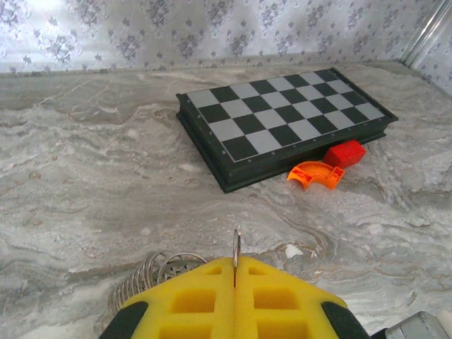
**Question:** open gripper how much for the red block in m?
**Answer:** Approximately 0.037 metres

**Question:** What is the longest dimension of the red block in m?
**Answer:** Approximately 0.068 metres

**Question:** How far is the red block from me, looking through this camera in m?
**Answer:** Approximately 0.430 metres

